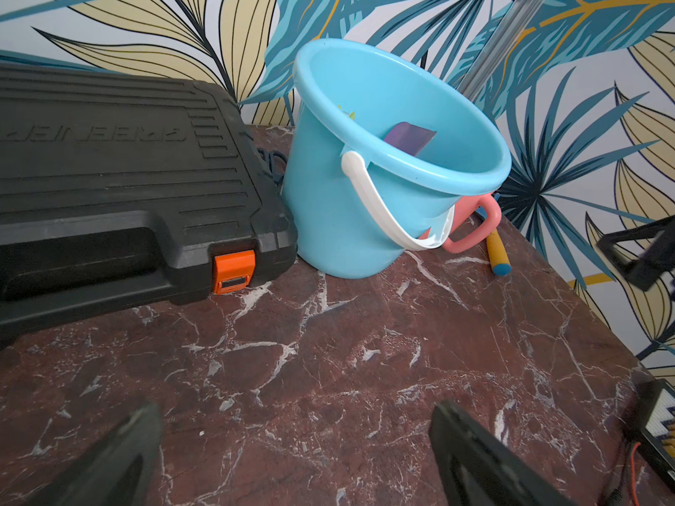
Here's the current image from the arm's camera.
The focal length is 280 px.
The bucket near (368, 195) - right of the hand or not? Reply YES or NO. YES
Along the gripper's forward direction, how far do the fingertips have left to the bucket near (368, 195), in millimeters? approximately 142 mm
